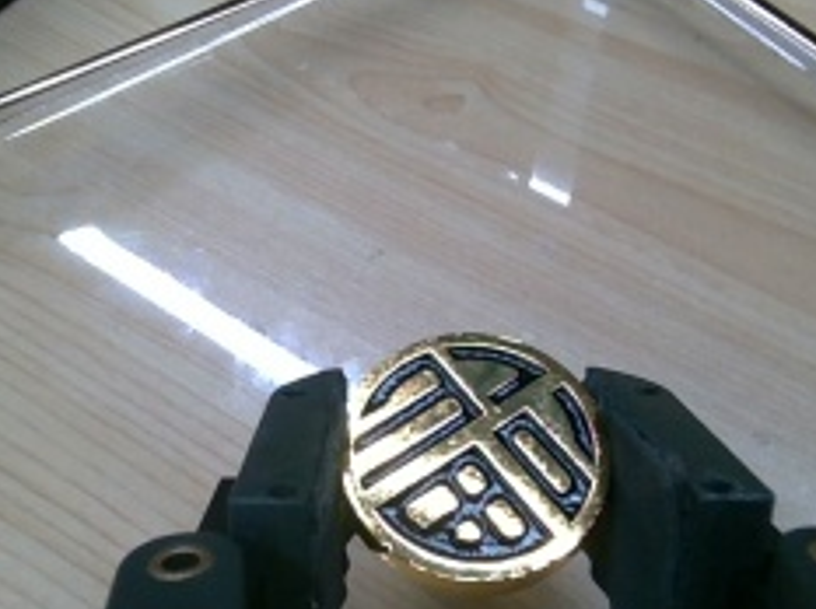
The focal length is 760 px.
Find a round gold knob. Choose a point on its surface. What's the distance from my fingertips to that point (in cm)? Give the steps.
Where the fingertips would meet: at (458, 418), depth: about 11.2 cm
Round gold knob: at (474, 477), depth: about 8.5 cm
Forward = object depth - fingertip depth = 8.5 - 11.2 = -2.7 cm
Right of the fingertips: about 0.0 cm
Down from the fingertips: about 0.5 cm
Distance = sqrt(forward^2 + right^2 + down^2) = sqrt((-2.7)^2 + 0.0^2 + 0.5^2) = 2.7 cm
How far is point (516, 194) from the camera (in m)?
0.161
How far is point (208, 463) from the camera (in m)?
0.136
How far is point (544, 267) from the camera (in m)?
0.152
